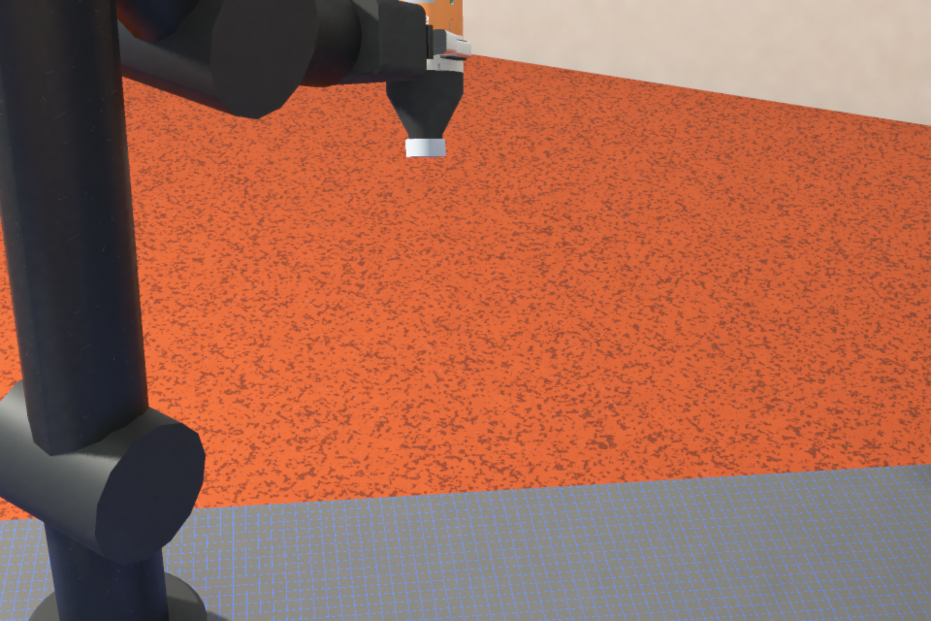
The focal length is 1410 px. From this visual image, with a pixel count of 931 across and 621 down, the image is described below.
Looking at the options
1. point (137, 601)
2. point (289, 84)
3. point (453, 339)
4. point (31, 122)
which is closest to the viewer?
point (31, 122)

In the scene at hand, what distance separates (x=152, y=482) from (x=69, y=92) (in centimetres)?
26.2

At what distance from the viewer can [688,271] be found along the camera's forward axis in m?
2.768

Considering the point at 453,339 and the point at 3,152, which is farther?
the point at 453,339

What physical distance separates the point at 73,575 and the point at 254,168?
2.226 m

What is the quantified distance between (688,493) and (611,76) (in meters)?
2.526

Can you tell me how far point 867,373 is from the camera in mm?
2489

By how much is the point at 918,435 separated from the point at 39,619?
1.716 m

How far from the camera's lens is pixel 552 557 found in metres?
1.107

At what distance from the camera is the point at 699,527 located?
1144mm

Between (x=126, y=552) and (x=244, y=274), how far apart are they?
72.57 inches

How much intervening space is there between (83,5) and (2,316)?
1.934m

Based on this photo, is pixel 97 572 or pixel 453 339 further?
pixel 453 339

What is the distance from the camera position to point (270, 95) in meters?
0.848

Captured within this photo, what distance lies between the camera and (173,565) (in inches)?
42.69

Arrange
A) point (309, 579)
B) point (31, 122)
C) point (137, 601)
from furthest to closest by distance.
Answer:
point (309, 579) → point (137, 601) → point (31, 122)

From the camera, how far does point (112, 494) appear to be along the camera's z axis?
2.783ft

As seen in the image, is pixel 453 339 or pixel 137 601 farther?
pixel 453 339

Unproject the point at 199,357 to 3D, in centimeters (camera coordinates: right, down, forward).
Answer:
(-46.4, 8.2, 245.3)

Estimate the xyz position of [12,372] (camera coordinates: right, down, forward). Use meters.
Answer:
(-0.772, 0.105, 2.396)

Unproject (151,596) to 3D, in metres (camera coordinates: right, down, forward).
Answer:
(-0.210, 0.191, 0.944)

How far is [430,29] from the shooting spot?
0.986 meters

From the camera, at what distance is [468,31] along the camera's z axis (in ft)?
11.963
